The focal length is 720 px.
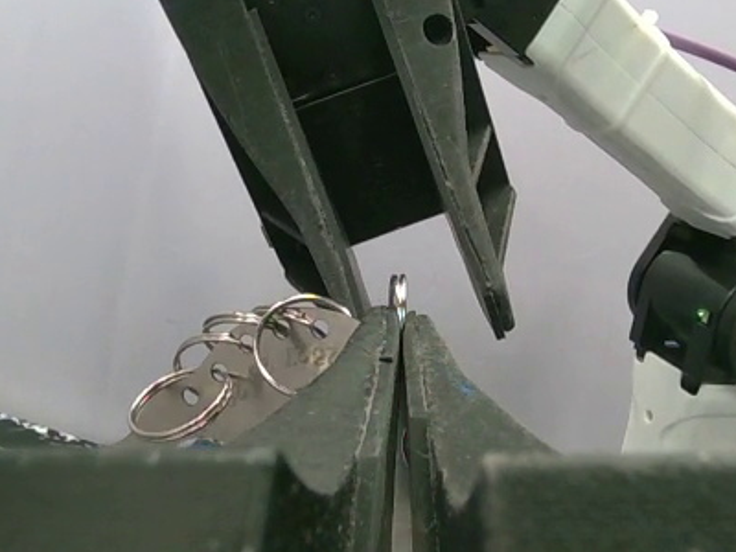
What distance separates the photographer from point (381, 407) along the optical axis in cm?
9.4

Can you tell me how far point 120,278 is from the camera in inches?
32.74

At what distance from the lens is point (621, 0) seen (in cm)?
31.6

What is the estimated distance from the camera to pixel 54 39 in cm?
79.5

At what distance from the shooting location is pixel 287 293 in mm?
785

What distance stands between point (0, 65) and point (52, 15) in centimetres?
8.7

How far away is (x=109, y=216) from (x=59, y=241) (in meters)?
0.073

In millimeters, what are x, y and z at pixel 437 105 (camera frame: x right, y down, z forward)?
(18, -44, 183)

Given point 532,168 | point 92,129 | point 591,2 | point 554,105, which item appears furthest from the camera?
point 92,129

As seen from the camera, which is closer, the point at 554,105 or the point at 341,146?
the point at 341,146

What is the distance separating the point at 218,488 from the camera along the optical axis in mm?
34

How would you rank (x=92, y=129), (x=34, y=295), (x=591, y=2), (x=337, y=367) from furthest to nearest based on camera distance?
(x=34, y=295) → (x=92, y=129) → (x=591, y=2) → (x=337, y=367)

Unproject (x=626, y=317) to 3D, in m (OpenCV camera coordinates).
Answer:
(0.264, 0.042, 0.725)

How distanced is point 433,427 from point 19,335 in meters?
0.900

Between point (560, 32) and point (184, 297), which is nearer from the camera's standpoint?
point (560, 32)

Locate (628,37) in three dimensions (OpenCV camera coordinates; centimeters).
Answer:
(12.2, -11.1, 32.4)

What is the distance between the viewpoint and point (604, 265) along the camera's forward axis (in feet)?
2.363

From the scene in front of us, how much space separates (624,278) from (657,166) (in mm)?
377

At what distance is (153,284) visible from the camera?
32.36 inches

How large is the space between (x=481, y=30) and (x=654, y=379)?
0.247 metres

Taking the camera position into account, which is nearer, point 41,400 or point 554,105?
point 554,105

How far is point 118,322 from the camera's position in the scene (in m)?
0.843

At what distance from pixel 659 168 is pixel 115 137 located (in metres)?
0.618
